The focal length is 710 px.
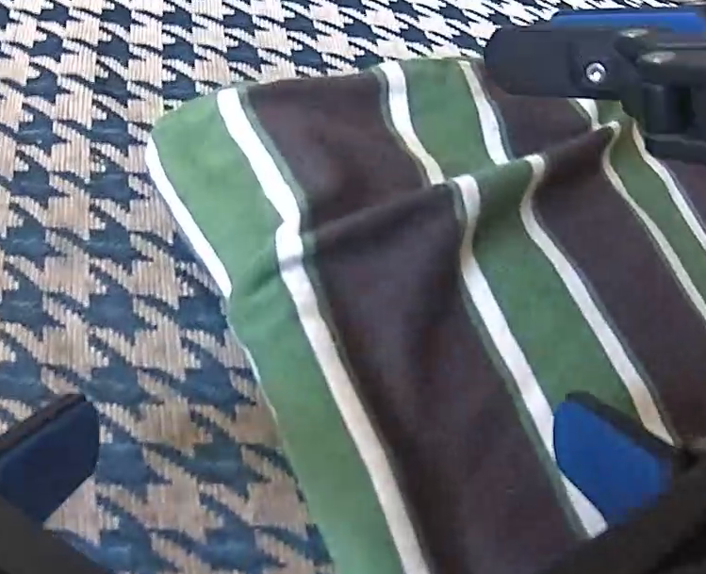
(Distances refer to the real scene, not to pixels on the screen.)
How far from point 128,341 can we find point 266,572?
0.069 meters

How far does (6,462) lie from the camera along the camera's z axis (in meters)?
0.098

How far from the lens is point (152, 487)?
0.157 m

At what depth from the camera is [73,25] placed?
0.237 m

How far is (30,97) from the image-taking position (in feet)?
0.698

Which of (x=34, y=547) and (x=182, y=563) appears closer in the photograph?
(x=34, y=547)

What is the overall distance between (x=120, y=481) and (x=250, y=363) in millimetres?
45

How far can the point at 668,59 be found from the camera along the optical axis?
117 millimetres

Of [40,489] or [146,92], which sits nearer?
[40,489]

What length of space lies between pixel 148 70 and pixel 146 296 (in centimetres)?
9.4

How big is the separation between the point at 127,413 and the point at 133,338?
0.84 inches

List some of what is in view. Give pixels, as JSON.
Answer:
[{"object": "folded cloth", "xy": [507, 286]}]

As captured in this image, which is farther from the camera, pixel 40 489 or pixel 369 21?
pixel 369 21

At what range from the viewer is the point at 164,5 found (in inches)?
10.14

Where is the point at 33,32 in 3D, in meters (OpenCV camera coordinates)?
(-0.120, -0.094, 0.232)

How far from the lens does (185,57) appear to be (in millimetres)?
241

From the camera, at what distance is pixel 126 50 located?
0.775 ft

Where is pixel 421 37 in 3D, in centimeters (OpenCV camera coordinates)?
(3.0, -10.5, 28.2)
